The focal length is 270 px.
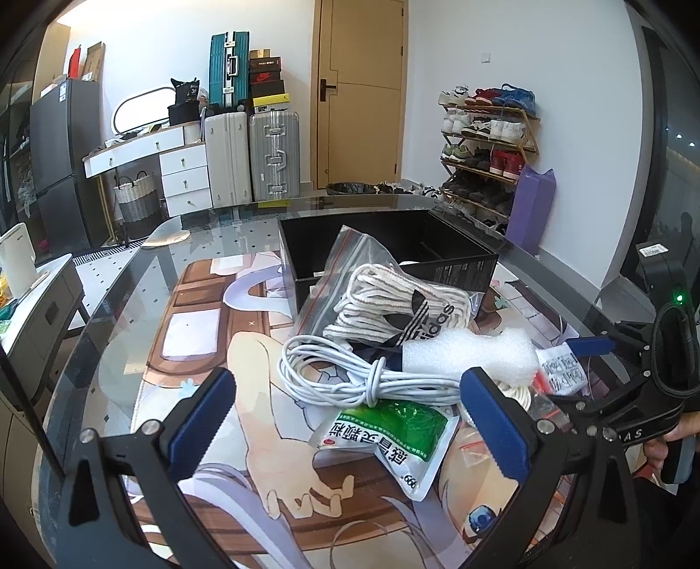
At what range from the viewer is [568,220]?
1133mm

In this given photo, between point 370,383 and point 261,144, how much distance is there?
1.862 metres

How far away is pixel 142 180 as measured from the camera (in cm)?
137.0

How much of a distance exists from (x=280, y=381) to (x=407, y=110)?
2812 mm

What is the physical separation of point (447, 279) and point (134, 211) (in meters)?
2.104

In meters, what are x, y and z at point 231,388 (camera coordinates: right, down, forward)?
(-0.049, 0.041, 0.100)

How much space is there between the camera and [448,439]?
5.62 inches

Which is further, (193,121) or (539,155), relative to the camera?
(193,121)

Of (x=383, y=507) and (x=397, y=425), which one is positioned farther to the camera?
(x=397, y=425)

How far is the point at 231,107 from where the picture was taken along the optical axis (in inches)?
54.26

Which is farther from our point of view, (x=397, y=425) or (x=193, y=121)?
(x=193, y=121)

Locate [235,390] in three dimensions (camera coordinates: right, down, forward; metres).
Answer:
(-0.049, 0.043, 0.104)

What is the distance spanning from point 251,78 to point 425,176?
5.697 feet

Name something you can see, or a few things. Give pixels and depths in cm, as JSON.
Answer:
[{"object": "green pouch", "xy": [389, 433], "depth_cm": 14.1}]

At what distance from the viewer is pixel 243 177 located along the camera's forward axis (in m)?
1.658

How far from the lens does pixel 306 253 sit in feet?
0.917

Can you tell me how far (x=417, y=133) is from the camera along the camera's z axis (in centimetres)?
219.6

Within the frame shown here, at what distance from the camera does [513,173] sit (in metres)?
1.200
